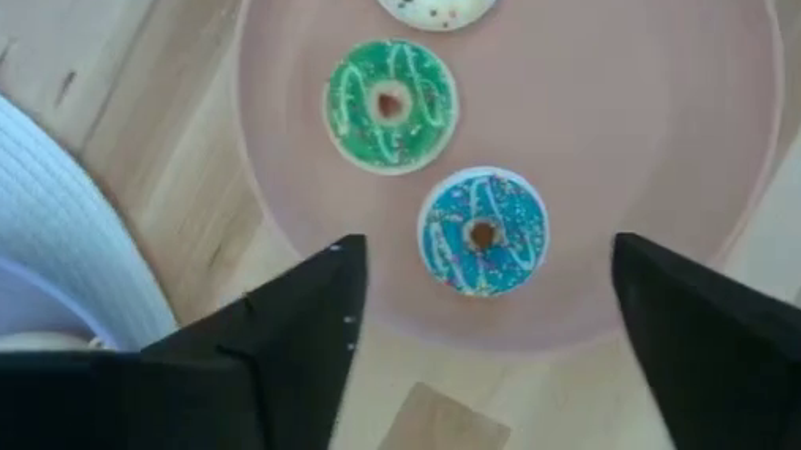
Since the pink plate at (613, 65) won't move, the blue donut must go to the right in the image to meet it.
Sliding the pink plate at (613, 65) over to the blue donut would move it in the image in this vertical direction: down.
